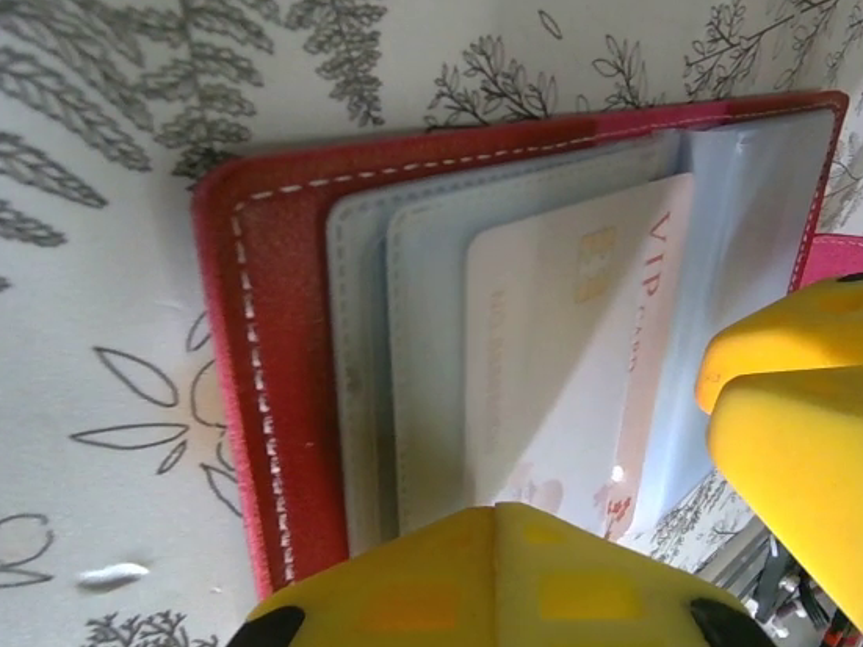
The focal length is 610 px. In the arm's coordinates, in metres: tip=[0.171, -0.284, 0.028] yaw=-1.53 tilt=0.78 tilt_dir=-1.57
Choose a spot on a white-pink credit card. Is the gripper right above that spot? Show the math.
White-pink credit card: at (558, 361)
Going straight down, the gripper lands at: (460, 508)
Offset right in the image ≈ 0.024 m
Offset up in the image ≈ 0.017 m
Image right, in the arm's axes = (cos(yaw), sin(yaw)) = (cos(-1.53), sin(-1.53)) = (0.041, -0.999)
Image up, in the arm's axes = (-sin(yaw), cos(yaw)) = (0.999, 0.041)
Move = offset right × image right + offset up × image up = 0.024 × (0.041, -0.999) + 0.017 × (0.999, 0.041) = (0.018, -0.023) m
Target = tip + move = (0.171, -0.284) + (0.018, -0.023) = (0.189, -0.307) m
Length of the move = √(0.018² + (-0.023)²) = 0.029 m
Lined up (within 0.02 m)? 0.029 ≥ 0.02, so no
